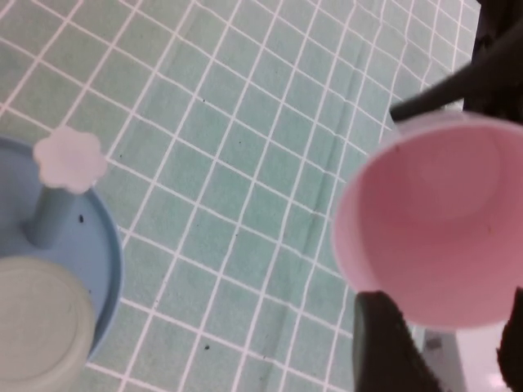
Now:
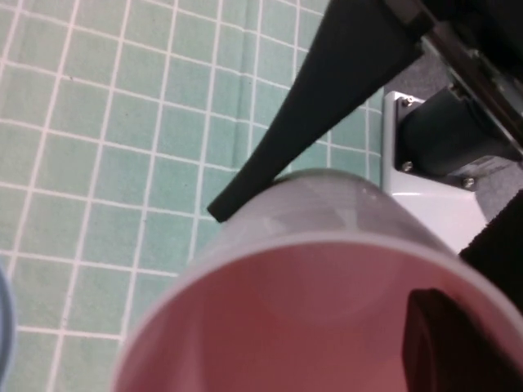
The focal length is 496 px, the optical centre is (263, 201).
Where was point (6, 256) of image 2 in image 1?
[122, 232]
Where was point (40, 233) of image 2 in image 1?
[153, 222]
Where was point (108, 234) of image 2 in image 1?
[205, 238]
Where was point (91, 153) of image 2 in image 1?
[207, 167]
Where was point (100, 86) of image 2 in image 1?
[224, 113]
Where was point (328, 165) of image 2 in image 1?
hidden
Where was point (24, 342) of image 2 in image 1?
[121, 312]
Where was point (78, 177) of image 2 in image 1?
[192, 183]
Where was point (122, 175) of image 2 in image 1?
[227, 191]
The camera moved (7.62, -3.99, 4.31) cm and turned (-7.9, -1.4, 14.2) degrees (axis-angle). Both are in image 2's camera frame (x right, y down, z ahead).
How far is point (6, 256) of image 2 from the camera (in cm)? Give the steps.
Match in image 1: (122, 232)
Lens distortion: small
With the camera's turn undone = (122, 232) rotated by (7.9, 1.4, -14.2) degrees = (139, 196)
Shift in x = 139 − 6 = 133 px
Pixels from centre = 139 − 263 = -124 px
Depth = (focal length × move right − pixels from centre × move ahead) ÷ shift = (496 × 7.62 − (-124) × 4.31) ÷ 133 = (3779.52 − (-534.44)) ÷ 133 = 4313.96 ÷ 133 = 32.4 cm
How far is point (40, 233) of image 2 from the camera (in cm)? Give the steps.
Match in image 1: (153, 222)
Lens distortion: small
With the camera's turn undone = (153, 222) rotated by (7.9, 1.4, -14.2) degrees = (166, 179)
Shift in x = 166 − 40 = 126 px
Pixels from centre = 166 − 263 = -97 px
Depth = (focal length × move right − pixels from centre × move ahead) ÷ shift = (496 × 7.62 − (-97) × 4.31) ÷ 126 = (3779.52 − (-418.07)) ÷ 126 = 4197.59 ÷ 126 = 33.3 cm
